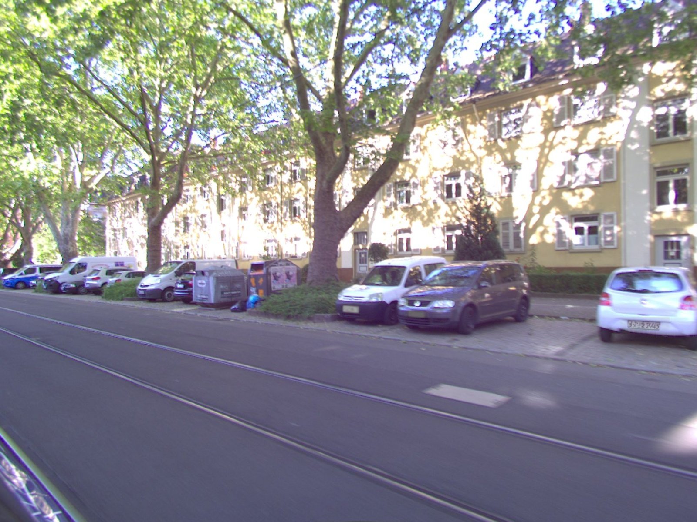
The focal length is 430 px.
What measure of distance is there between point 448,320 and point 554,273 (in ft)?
33.0

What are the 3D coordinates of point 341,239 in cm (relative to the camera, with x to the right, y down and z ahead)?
(-23, -72, 1500)

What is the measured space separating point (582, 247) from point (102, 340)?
19.4 metres

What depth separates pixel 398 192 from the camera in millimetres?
27524

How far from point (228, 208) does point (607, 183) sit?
3049 cm

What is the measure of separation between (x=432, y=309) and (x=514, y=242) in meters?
14.4

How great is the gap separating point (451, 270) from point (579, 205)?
468 inches

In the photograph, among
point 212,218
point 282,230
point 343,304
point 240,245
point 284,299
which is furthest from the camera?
point 212,218

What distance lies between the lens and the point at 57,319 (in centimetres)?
1381

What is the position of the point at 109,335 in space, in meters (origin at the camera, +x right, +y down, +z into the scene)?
(-5.54, 1.68, 10.31)

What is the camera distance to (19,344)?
9.07 m

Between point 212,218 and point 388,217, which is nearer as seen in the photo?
point 388,217

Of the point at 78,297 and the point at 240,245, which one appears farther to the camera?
the point at 240,245

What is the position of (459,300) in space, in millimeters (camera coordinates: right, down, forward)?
(2436, 836, 9421)

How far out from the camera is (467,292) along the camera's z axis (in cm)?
963

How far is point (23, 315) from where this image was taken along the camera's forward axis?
15.5 meters

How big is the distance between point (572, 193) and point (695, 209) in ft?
15.6

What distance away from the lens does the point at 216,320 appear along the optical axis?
44.0 ft

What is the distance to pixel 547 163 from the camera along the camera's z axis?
20980 mm

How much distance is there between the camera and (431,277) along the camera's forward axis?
35.2 feet

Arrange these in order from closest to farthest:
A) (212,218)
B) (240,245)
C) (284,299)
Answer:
(284,299) → (240,245) → (212,218)

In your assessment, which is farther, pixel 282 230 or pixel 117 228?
pixel 117 228

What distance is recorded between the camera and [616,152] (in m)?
19.0
